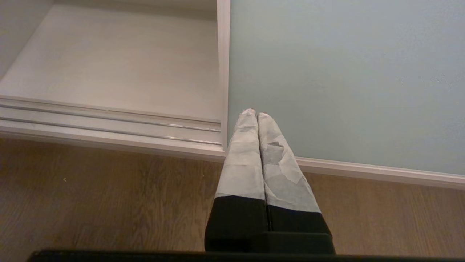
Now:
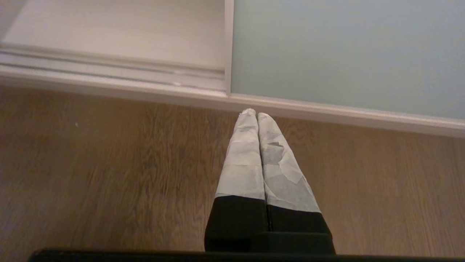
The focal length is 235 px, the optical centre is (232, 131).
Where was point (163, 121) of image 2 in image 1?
[156, 175]
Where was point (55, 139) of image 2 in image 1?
[41, 197]
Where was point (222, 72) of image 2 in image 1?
[218, 123]
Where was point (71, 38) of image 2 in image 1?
[64, 88]
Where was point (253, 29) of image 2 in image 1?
[249, 100]
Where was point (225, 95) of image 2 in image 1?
[221, 150]
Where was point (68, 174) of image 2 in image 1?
[52, 237]
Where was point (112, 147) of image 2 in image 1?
[101, 205]
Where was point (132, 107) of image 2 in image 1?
[124, 160]
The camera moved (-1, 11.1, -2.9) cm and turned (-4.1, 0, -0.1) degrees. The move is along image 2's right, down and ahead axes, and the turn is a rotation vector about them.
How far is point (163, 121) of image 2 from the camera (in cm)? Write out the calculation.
Match in image 1: (156, 175)
Lens distortion: small
Without the rotation = (156, 175) rotated by (4.1, 0, 0.1) degrees = (157, 158)
Parallax in y = 158 - 121 = 37 px
Pixels from centre = 158 - 131 = 27 px
Depth = (focal length × move down - pixels from centre × move ahead) / parallax = (235 × 11.1 - 27 × (-2.9)) / 37 = (2608.5 - (-78.3)) / 37 = 2686.8 / 37 = 72.6 cm
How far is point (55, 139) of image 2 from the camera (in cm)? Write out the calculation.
Match in image 1: (41, 197)
Lens distortion: small
Without the rotation = (41, 197) rotated by (4.1, 0, 0.1) degrees = (44, 179)
Parallax in y = 179 - 139 = 40 px
Pixels from centre = 179 - 131 = 48 px
Depth = (focal length × move down - pixels from centre × move ahead) / parallax = (235 × 11.1 - 48 × (-2.9)) / 40 = (2608.5 - (-139.2)) / 40 = 2747.7 / 40 = 68.7 cm
